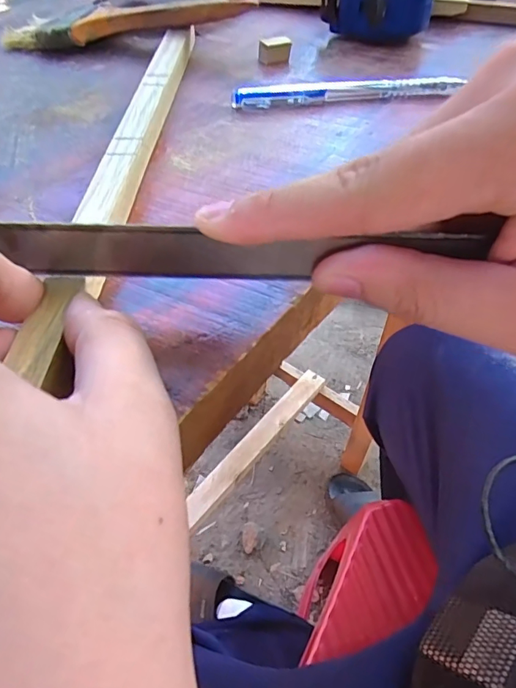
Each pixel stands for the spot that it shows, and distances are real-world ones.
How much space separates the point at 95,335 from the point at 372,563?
1.609 feet

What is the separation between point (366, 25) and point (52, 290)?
296 mm

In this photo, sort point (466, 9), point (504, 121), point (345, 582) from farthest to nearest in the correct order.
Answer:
1. point (345, 582)
2. point (466, 9)
3. point (504, 121)

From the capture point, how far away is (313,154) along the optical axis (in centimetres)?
23.3

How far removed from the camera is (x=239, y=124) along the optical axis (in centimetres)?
25.4

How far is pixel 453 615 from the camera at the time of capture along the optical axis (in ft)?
1.130

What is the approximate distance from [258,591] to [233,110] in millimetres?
886

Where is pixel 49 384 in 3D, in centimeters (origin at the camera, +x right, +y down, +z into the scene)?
(-5.9, 1.1, 13.2)

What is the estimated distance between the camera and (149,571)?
0.258ft

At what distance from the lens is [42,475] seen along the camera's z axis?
7.5 cm

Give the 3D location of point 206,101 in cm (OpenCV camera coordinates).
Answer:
(-3.0, -14.3, 27.4)

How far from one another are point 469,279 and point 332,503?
95.0cm

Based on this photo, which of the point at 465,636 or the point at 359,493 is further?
the point at 359,493

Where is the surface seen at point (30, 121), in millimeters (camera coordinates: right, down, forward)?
(-126, -123, 258)

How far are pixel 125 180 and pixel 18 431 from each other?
0.147m

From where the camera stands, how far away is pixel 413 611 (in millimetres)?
486

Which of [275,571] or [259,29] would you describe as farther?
[275,571]

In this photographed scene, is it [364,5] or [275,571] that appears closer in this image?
[364,5]

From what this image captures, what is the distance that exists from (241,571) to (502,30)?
36.50 inches

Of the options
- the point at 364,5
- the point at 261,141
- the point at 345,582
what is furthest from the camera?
the point at 345,582

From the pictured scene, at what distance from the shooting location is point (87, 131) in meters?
0.251

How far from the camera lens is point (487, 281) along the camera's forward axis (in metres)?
0.128

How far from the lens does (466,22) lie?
0.351 meters
